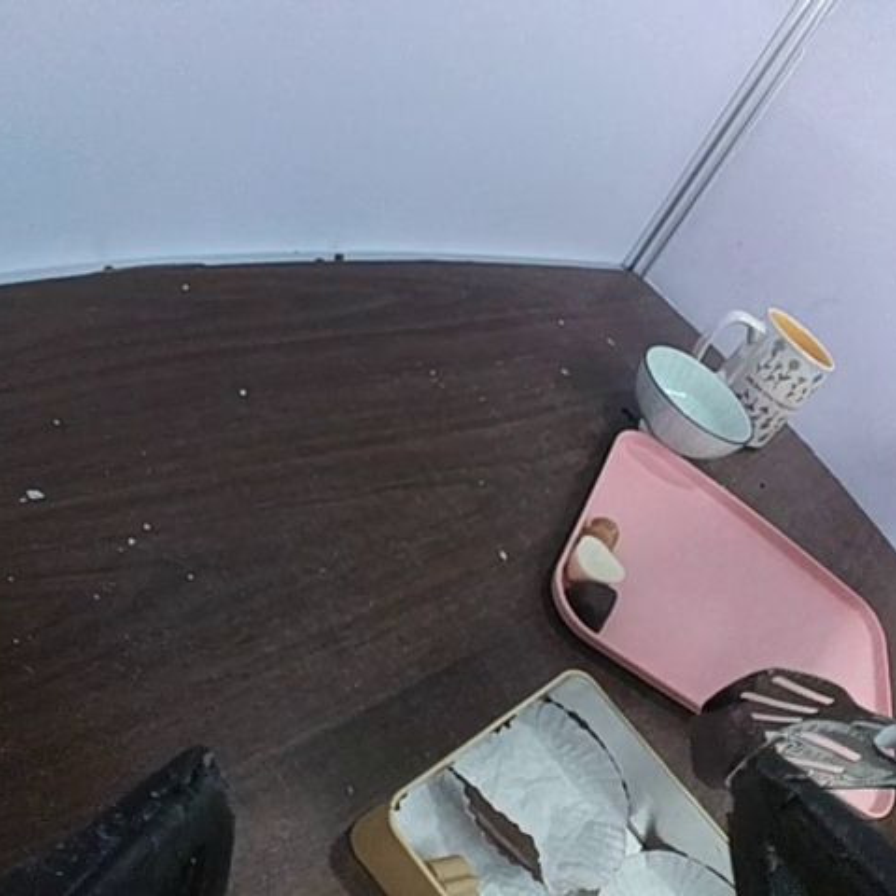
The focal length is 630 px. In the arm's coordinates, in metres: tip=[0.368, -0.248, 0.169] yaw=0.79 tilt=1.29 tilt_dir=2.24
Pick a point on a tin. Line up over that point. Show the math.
Tin: at (381, 844)
Going straight down, the gripper lands: below the picture
Offset right in the picture ~ 0.018 m
Offset up in the picture ~ 0.020 m
Picture right, in the arm's axes = (cos(yaw), sin(yaw)) = (cos(0.79), sin(0.79)) = (0.704, 0.710)
Picture up, in the arm's axes = (-sin(yaw), cos(yaw)) = (-0.710, 0.704)
Move = offset right * picture right + offset up * picture up = 0.018 * (0.704, 0.710) + 0.020 * (-0.710, 0.704) = (-0.002, 0.027) m
Target = tip + move = (0.368, -0.248) + (-0.002, 0.027) = (0.366, -0.221) m
Distance to move = sqrt((-0.002)**2 + 0.027**2) = 0.027 m
Lined up to begin with (within 0.02 m)? 0.027 >= 0.02, so no
